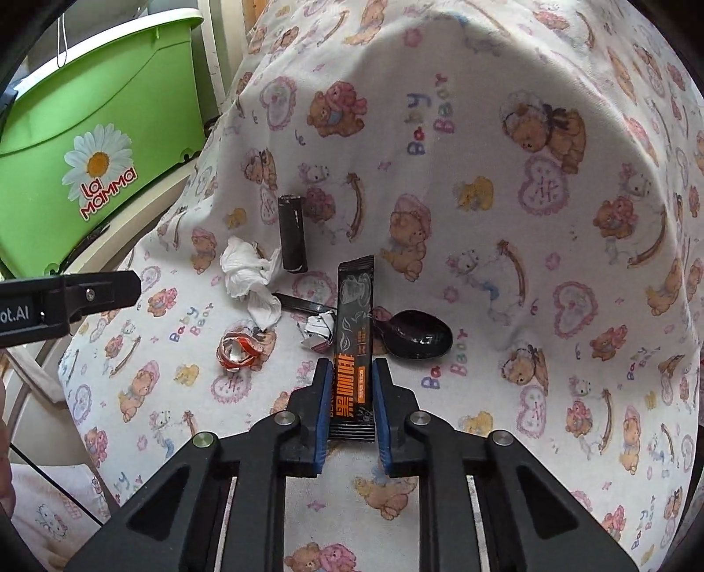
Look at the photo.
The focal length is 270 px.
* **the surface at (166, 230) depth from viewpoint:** 19.4 centimetres
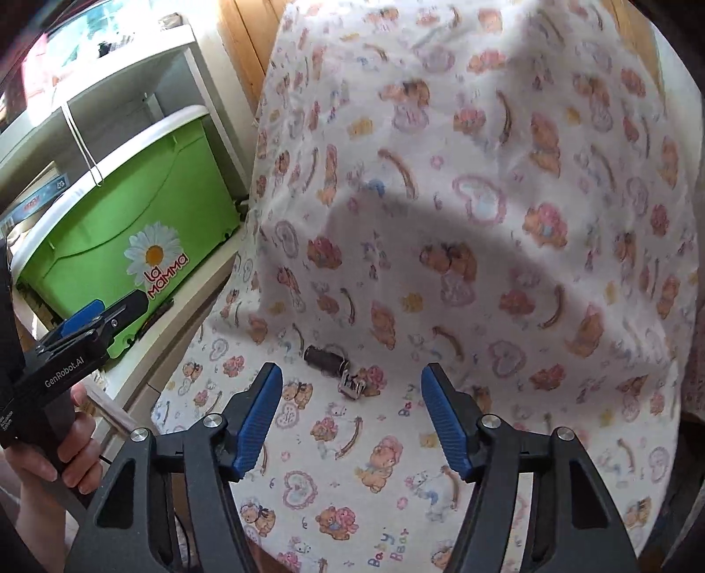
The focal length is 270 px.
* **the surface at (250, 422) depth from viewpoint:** 7.6 centimetres
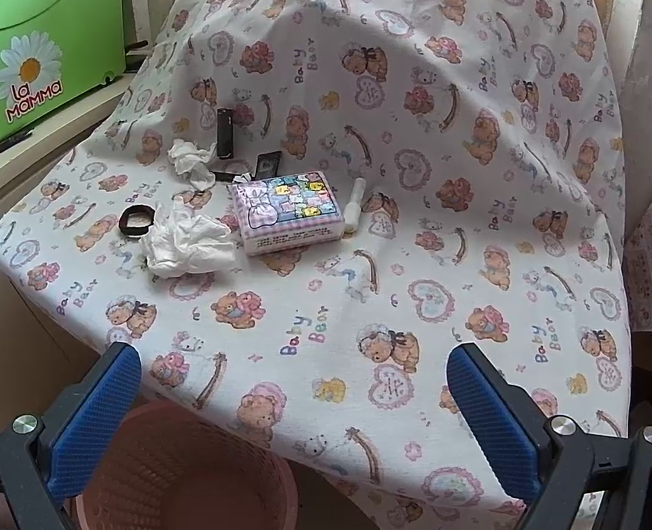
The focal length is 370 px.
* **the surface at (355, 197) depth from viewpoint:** 29.4 centimetres
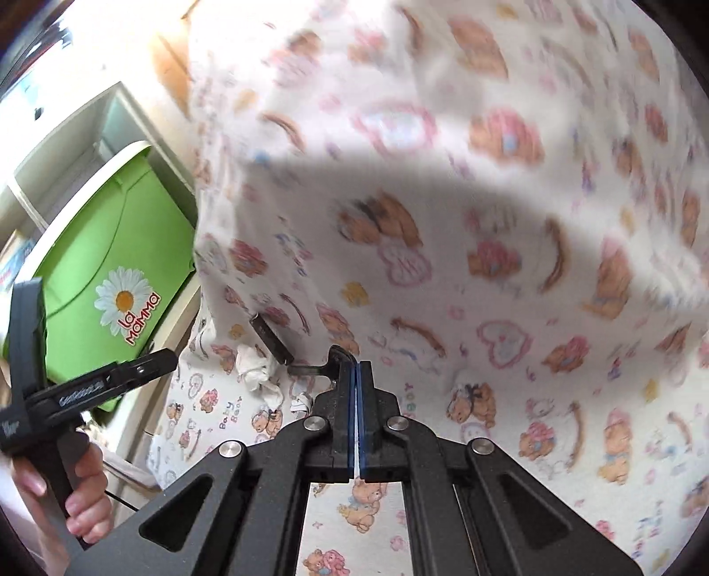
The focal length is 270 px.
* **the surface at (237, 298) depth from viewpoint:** 21.7 centimetres
